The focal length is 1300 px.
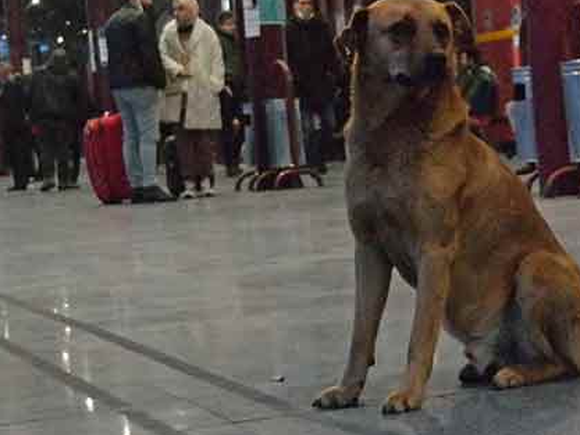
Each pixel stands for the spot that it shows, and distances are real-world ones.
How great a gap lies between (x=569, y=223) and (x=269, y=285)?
2443mm

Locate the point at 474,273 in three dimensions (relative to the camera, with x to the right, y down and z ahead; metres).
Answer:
(0.48, 0.14, 3.33)

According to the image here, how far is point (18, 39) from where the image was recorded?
33.5m

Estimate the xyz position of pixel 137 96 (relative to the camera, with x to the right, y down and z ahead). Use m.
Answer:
(-1.49, -1.18, 12.77)

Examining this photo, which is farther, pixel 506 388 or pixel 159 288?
pixel 159 288

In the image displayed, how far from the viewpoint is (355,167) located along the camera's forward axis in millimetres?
3318

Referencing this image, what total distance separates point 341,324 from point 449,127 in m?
1.50

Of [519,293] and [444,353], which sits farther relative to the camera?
[444,353]

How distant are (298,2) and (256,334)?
1135 centimetres

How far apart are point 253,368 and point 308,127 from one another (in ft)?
40.3

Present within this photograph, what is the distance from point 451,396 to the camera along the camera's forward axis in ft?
11.0

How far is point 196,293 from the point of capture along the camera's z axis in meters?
5.73

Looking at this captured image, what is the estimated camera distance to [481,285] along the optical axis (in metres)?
3.34

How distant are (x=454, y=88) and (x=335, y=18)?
2221 centimetres

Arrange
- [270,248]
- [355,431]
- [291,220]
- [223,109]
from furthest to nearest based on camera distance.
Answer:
1. [223,109]
2. [291,220]
3. [270,248]
4. [355,431]

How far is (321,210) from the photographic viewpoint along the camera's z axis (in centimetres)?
1018

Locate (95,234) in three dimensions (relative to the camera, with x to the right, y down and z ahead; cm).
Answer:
(-142, 12, 960)

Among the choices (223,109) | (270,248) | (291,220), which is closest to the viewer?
(270,248)

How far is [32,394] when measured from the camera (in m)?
3.78

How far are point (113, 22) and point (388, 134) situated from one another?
9.84m

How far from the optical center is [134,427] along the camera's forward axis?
3.27 m

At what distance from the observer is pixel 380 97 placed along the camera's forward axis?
10.7ft

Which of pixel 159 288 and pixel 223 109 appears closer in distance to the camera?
pixel 159 288
